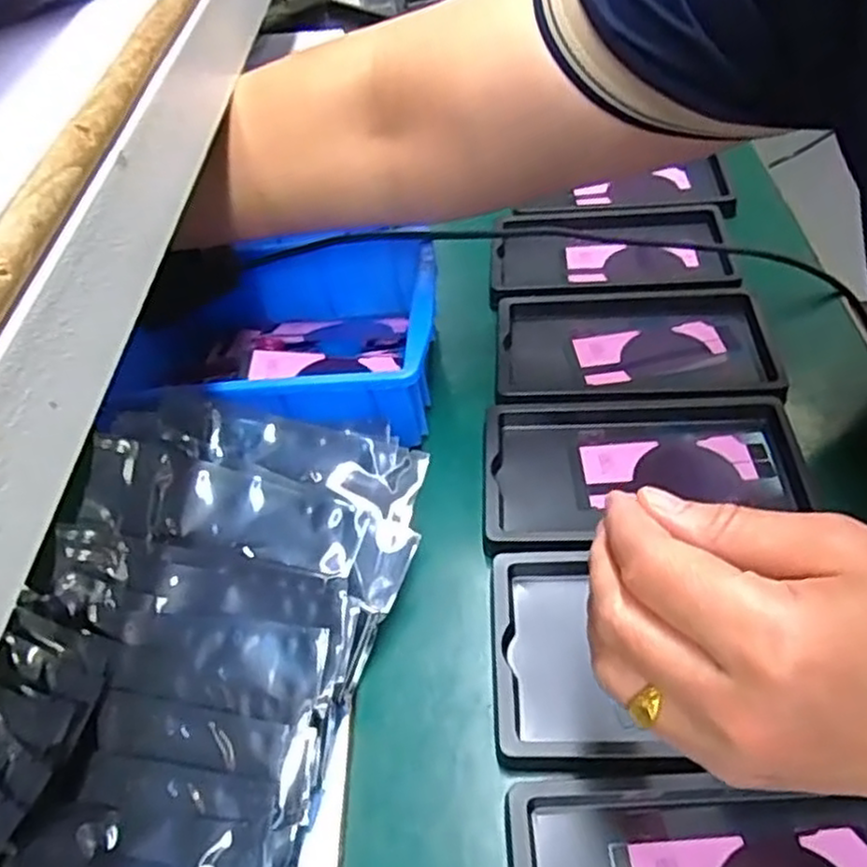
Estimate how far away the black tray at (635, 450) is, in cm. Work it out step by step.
Endpoints: (483, 480), (803, 458)
True size: about 16.7 cm
Size in the image = sqrt((803 - 483)^2 + (480 - 458)^2) = 321 px
Focal length: about 720 px
Distance from the camera = focal length * true size / size in the image = 720 * 16.7 / 321 = 37.5 cm
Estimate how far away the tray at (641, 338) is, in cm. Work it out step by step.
Endpoints: (496, 347), (768, 342)
True size: about 16.6 cm
Size in the image = sqrt((768 - 496)^2 + (347 - 342)^2) = 272 px
Distance from the camera = focal length * true size / size in the image = 720 * 16.6 / 272 = 43.9 cm
